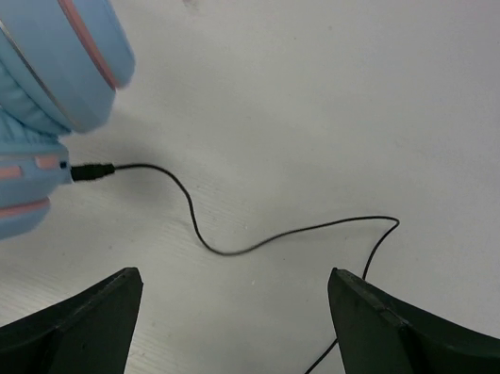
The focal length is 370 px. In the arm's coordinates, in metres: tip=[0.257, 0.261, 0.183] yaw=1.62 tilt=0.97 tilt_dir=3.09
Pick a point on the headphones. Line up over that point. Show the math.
Headphones: at (52, 60)
Spot straight below the gripper: (208, 270)
Offset right in the image ≈ -0.073 m
Offset up in the image ≈ 0.087 m
Image right, in the arm's axes = (cos(yaw), sin(yaw)) = (cos(1.62), sin(1.62)) = (-0.049, 0.999)
Image up, in the arm's axes = (-sin(yaw), cos(yaw)) = (-0.999, -0.049)
Move = offset right · image right + offset up · image up = -0.073 · (-0.049, 0.999) + 0.087 · (-0.999, -0.049) = (-0.083, -0.077) m
Goal = tip + move = (0.257, 0.261) + (-0.083, -0.077) = (0.174, 0.184) m
Length of the move = √((-0.083)² + (-0.077)²) = 0.113 m
Already lined up (within 0.02 m)? 0.113 ≥ 0.02, so no
